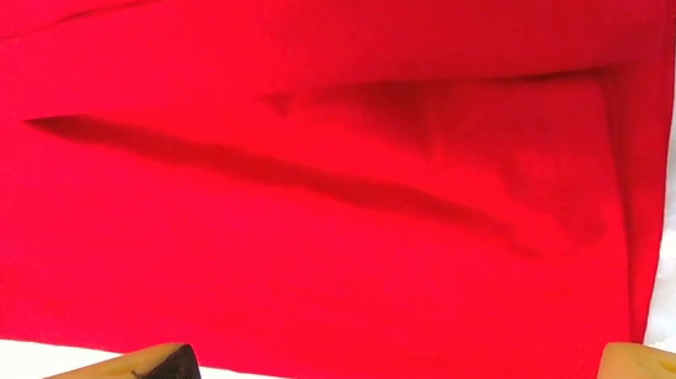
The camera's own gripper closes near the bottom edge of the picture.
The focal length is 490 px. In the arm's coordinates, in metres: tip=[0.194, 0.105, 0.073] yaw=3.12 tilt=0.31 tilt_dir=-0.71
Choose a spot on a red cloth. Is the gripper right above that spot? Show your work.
Red cloth: pixel (371, 229)
Spot straight below the gripper: (443, 249)
Gap right in the image ≈ -0.023 m
Gap up in the image ≈ 0.005 m
Image right, in the arm's axes = (cos(yaw), sin(yaw)) = (cos(3.12), sin(3.12)) = (-1.000, 0.022)
Image up, in the arm's axes = (-sin(yaw), cos(yaw)) = (-0.022, -1.000)
Move = gap right × image right + gap up × image up = -0.023 × (-1.000, 0.022) + 0.005 × (-0.022, -1.000) = (0.023, -0.006) m
New position = tip + move = (0.194, 0.105) + (0.023, -0.006) = (0.217, 0.099) m
Distance to move = √(0.023² + (-0.006)²) = 0.024 m
Lined up (within 0.02 m)? 0.024 ≥ 0.02, so no
